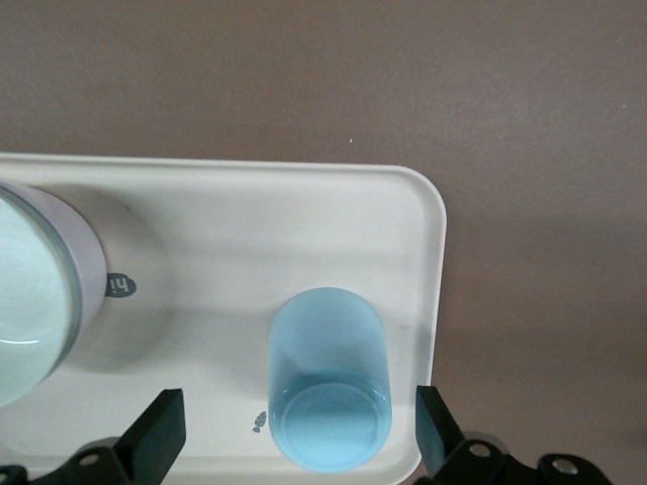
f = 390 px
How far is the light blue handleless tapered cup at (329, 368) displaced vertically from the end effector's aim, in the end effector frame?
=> Nudge it 0.9cm up.
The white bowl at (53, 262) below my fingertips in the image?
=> No.
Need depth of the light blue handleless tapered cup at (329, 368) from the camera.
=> Depth: 17.0cm.
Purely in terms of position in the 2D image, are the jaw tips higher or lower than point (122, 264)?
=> The jaw tips are lower in the 2D image.
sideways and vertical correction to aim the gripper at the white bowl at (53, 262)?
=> That's 11.6cm to the left and 5.4cm up.
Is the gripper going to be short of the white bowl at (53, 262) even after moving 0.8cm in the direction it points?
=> Yes.
